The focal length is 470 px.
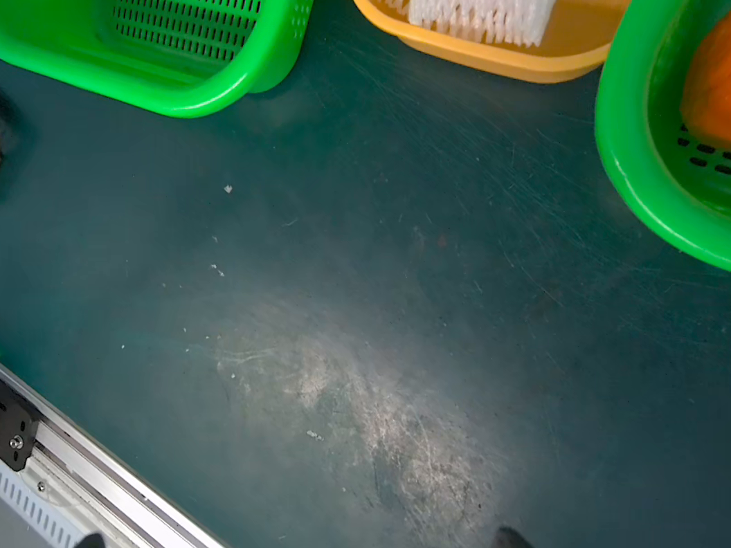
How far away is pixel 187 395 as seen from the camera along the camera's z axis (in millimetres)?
379

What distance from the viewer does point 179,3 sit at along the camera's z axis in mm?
365

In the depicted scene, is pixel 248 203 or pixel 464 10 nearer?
pixel 464 10

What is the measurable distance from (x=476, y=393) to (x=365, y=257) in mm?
113

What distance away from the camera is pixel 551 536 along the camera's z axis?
0.309m

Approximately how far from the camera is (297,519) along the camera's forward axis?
0.355 metres

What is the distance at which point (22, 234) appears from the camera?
1.400 feet

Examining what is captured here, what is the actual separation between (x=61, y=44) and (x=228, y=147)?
0.141 m

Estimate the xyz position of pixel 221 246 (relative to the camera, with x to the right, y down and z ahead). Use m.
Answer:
(-0.118, -0.021, 0.365)

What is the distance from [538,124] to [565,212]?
52 mm

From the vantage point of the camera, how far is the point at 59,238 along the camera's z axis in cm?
41.4

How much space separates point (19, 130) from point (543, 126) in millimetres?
467

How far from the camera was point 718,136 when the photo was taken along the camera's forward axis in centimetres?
24.2

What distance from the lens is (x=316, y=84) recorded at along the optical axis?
0.341m

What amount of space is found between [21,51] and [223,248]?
0.184 meters

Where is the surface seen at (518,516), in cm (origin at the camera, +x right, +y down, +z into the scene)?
(9.6, 14.7, 31.4)

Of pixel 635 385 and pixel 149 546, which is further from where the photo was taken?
pixel 149 546

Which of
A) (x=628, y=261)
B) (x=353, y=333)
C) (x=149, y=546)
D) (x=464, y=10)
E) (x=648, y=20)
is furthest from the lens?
(x=149, y=546)

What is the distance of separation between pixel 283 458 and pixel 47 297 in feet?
0.937

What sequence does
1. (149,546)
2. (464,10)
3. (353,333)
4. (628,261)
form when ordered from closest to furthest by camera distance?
(464,10) < (628,261) < (353,333) < (149,546)

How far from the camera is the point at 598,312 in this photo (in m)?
0.301

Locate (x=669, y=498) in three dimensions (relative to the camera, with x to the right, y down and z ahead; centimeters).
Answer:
(17.0, 12.2, 29.4)

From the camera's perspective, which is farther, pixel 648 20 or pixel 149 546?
pixel 149 546
